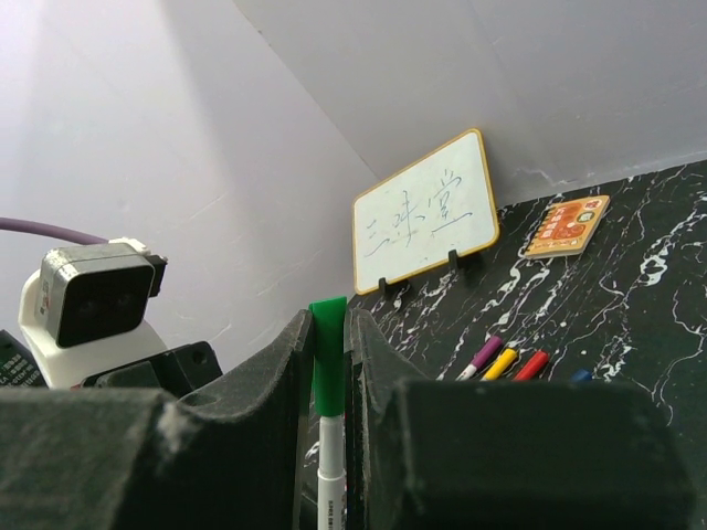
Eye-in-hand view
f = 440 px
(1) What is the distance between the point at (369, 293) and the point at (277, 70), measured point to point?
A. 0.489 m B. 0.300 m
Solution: A. 0.489 m
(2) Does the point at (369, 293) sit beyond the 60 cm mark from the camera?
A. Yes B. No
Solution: A. Yes
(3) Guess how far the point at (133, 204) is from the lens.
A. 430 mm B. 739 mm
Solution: B. 739 mm
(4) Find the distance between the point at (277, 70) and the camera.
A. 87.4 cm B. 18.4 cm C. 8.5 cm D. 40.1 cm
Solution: A. 87.4 cm
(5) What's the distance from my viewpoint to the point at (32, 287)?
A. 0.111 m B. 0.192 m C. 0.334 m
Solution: B. 0.192 m
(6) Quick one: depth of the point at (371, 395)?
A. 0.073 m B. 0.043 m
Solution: A. 0.073 m
